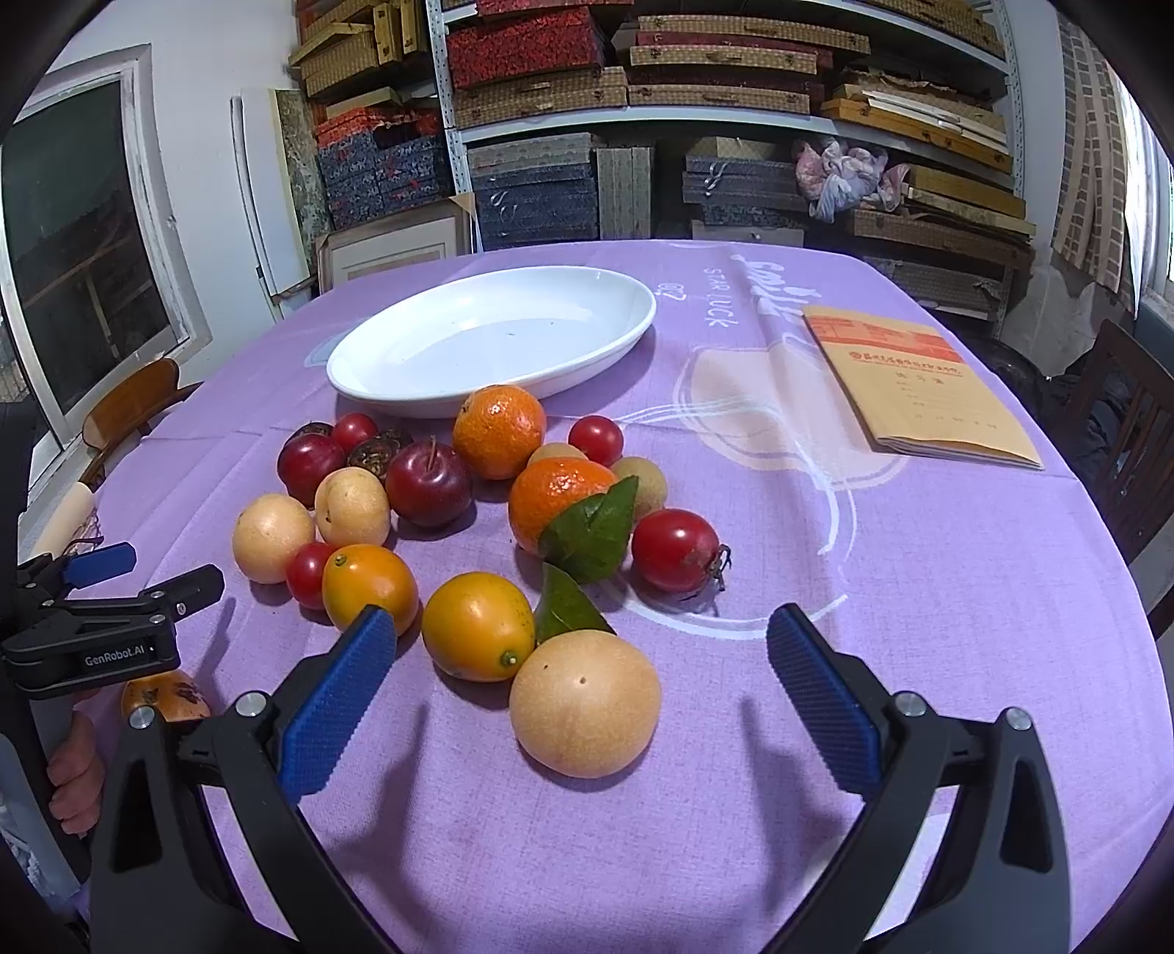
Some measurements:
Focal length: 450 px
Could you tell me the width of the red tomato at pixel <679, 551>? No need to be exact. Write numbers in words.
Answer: four centimetres
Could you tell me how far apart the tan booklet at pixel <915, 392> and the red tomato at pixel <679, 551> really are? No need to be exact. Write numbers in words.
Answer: twenty-four centimetres
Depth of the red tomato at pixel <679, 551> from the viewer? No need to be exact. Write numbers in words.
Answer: fifteen centimetres
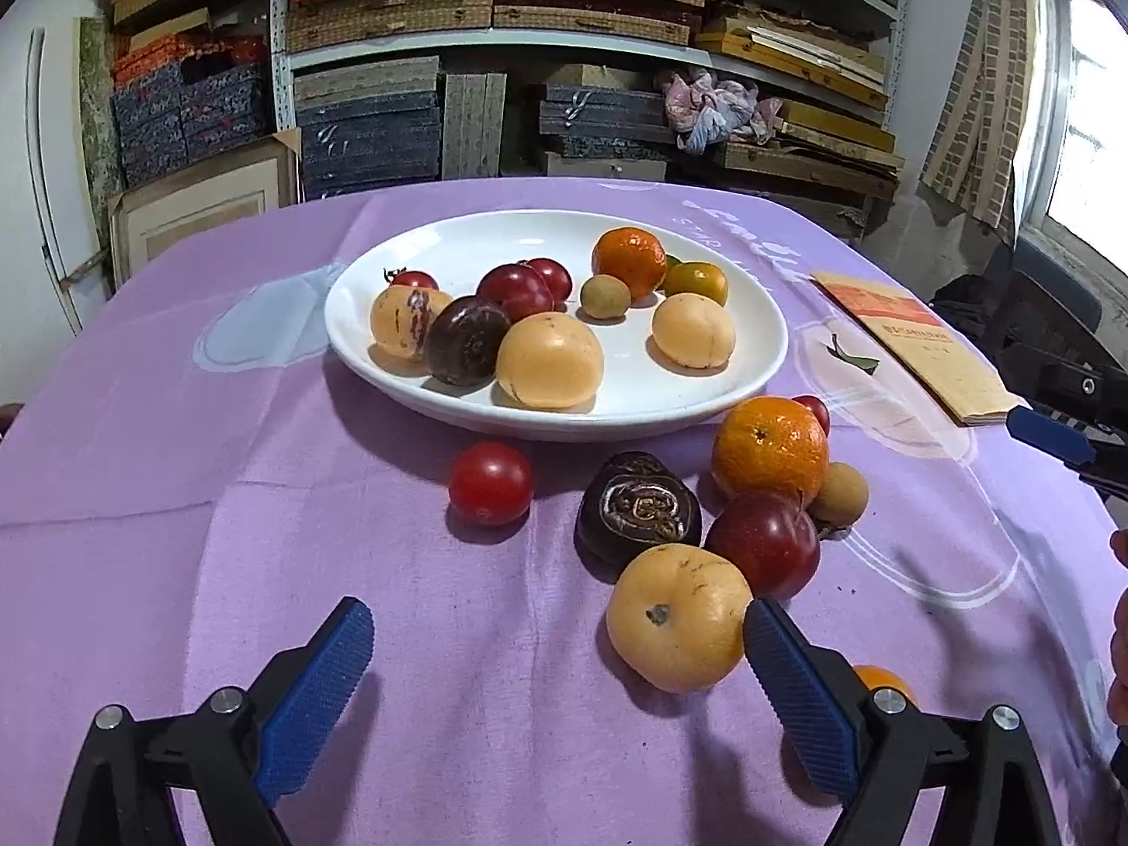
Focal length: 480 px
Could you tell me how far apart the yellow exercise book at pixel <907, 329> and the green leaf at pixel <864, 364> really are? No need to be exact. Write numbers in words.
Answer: thirteen centimetres
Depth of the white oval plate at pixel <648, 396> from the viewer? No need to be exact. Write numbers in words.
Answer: twenty-two centimetres
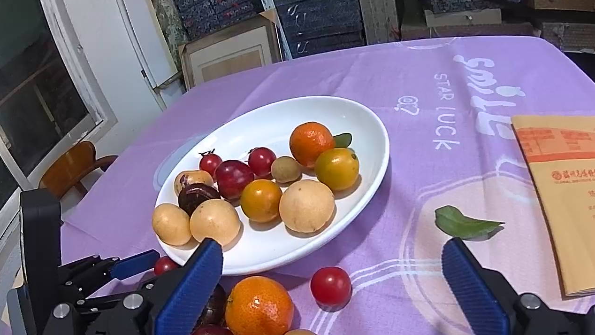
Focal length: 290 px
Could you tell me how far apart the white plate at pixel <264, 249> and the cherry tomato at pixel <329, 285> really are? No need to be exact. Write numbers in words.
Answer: eight centimetres
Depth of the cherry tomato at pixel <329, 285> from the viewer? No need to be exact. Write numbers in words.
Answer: eighteen centimetres
